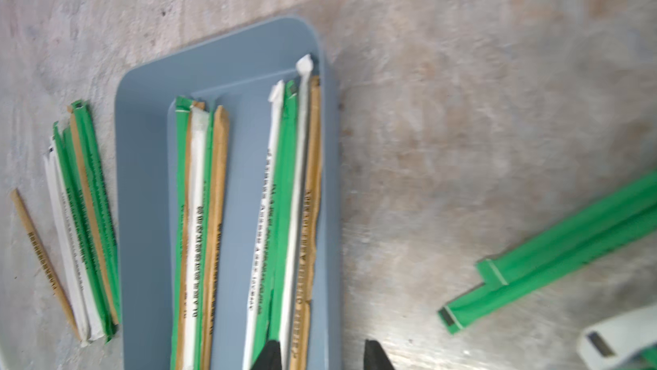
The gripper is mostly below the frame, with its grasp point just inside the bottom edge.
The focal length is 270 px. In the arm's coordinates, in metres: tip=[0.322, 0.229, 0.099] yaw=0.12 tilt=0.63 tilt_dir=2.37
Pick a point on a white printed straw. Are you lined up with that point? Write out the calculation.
White printed straw: pixel (276, 94)
Spot straight below the gripper: (385, 288)
Error right in the image ≈ -0.076 m
Error up in the image ≈ 0.122 m
Image right, in the arm's axes = (cos(yaw), sin(yaw)) = (cos(0.12), sin(0.12)) = (0.993, 0.120)
Image up, in the arm's axes = (-sin(yaw), cos(yaw)) = (-0.120, 0.993)
Move = error right · image right + error up · image up = -0.076 · (0.993, 0.120) + 0.122 · (-0.120, 0.993) = (-0.090, 0.112) m
New position = tip + move = (0.322, 0.229) + (-0.090, 0.112) = (0.232, 0.341) m
Distance to move = √((-0.090)² + 0.112²) = 0.144 m
Lined up (within 0.02 m)? 0.144 ≥ 0.02, so no
